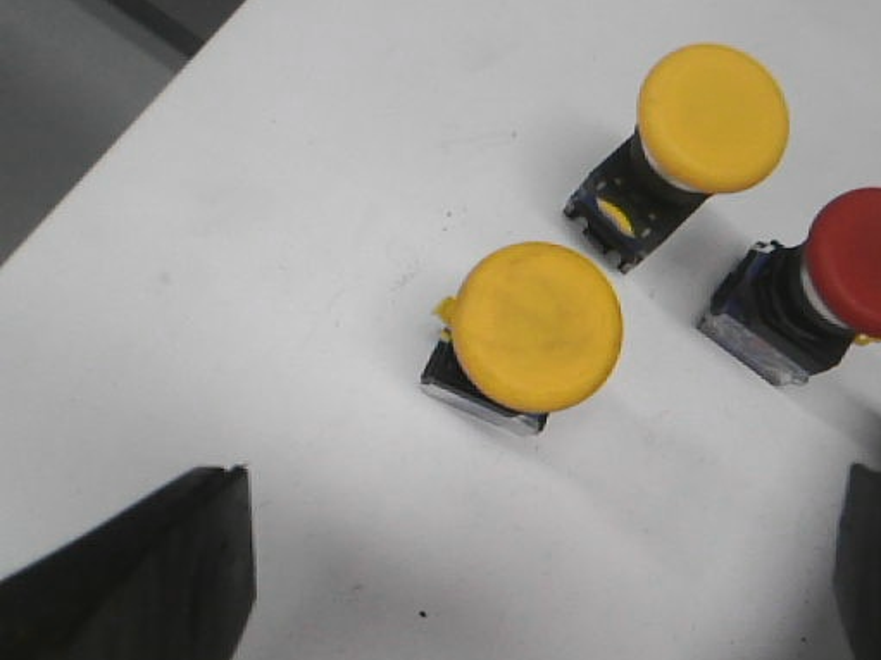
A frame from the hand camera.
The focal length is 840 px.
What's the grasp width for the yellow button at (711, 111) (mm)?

37 mm.

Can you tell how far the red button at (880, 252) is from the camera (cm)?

20 cm.

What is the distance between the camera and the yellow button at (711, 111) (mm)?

203 mm.

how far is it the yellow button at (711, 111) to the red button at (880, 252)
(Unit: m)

0.05 m.

